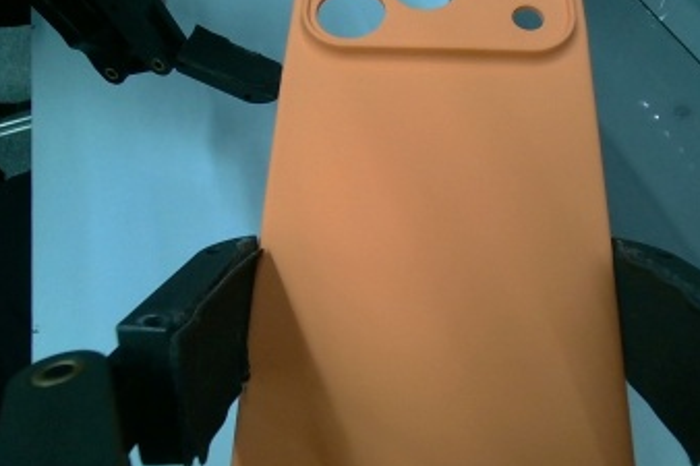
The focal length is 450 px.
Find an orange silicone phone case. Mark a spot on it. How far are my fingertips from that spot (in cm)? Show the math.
Where the fingertips would meet: pixel (420, 253), depth ≈ 11.2 cm
Orange silicone phone case: pixel (435, 346), depth ≈ 7.8 cm
Forward = object depth − fingertip depth = 7.8 − 11.2 = -3.4 cm
Right of the fingertips ≈ 0.0 cm
Down from the fingertips ≈ 1.4 cm
Straight-line distance = √(forward² + right² + down²) = √((-3.4)² + 0.0² + 1.4²) = 3.7 cm
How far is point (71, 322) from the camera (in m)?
0.20
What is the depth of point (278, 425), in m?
0.08
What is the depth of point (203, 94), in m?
0.25
